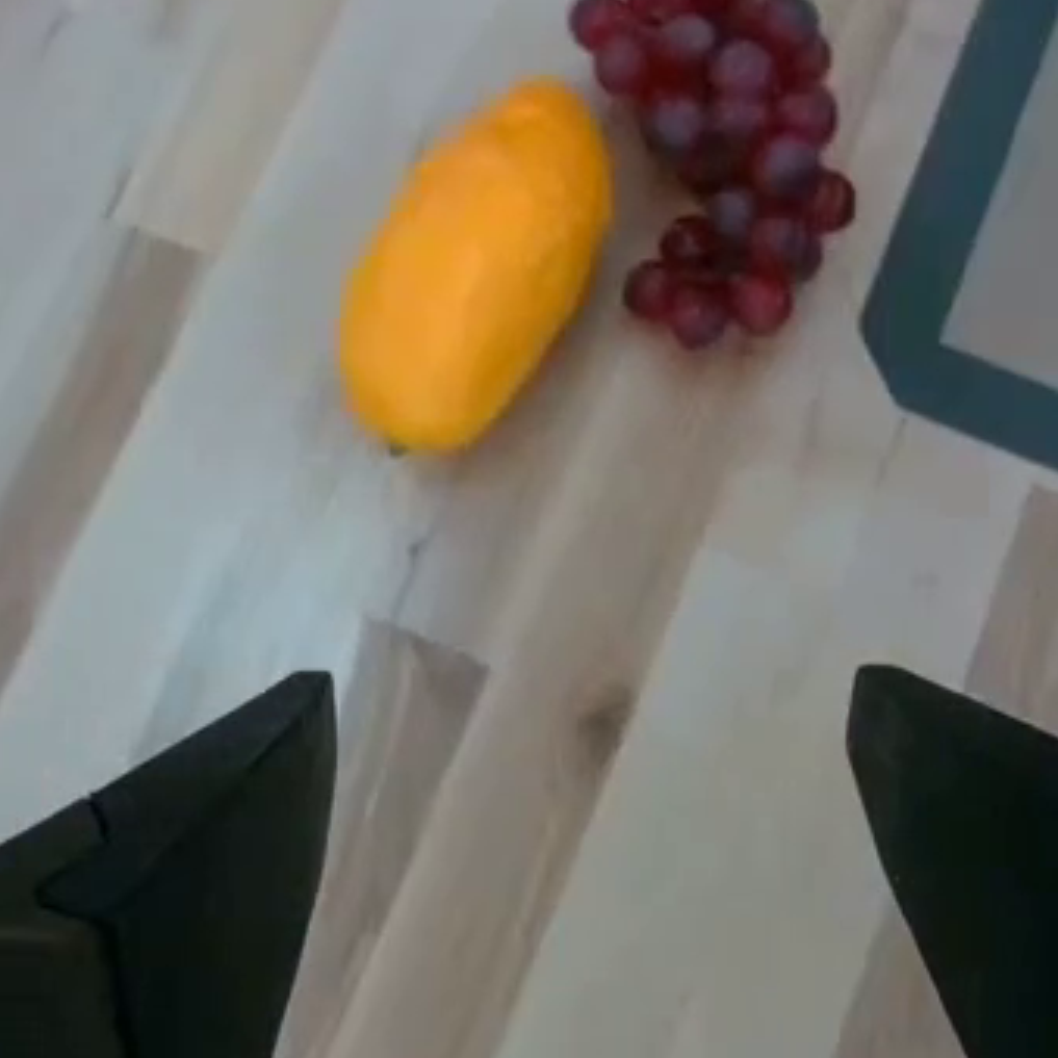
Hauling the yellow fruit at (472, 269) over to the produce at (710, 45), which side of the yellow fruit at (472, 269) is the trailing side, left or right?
left

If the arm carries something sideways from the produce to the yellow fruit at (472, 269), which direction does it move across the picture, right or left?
left

